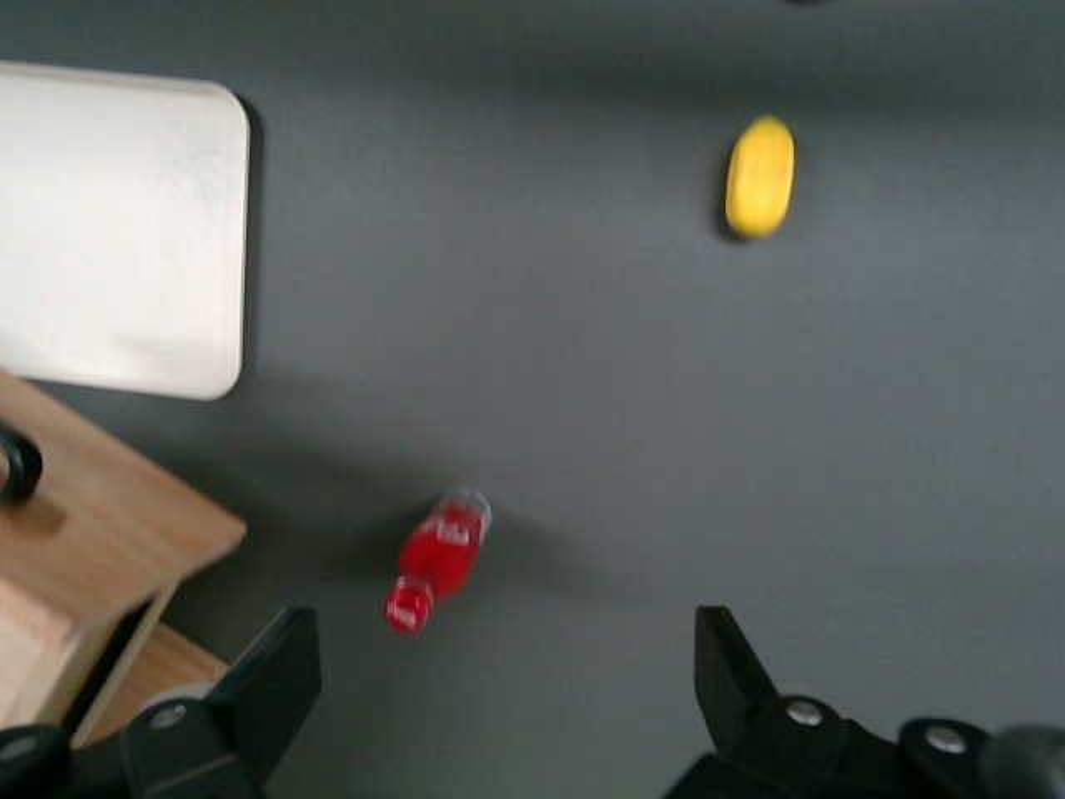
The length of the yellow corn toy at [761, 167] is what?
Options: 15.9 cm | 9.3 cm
9.3 cm
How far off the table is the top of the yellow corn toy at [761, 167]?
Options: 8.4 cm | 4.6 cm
4.6 cm
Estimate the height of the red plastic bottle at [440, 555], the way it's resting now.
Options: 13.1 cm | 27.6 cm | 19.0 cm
19.0 cm
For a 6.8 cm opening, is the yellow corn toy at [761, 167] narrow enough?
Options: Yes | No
Yes
